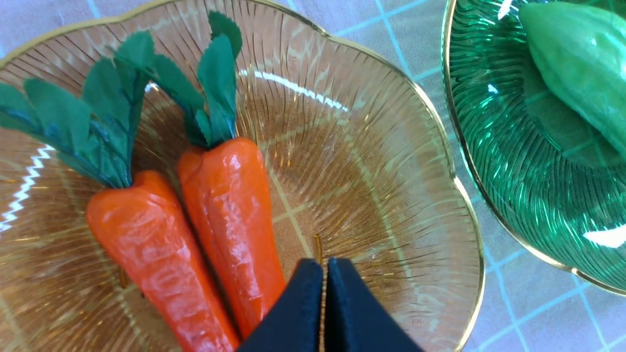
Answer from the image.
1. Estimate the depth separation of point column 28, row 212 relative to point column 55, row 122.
About 1.4 in.
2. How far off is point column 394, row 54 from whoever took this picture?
About 10.1 in.
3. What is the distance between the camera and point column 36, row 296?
About 8.1 in.
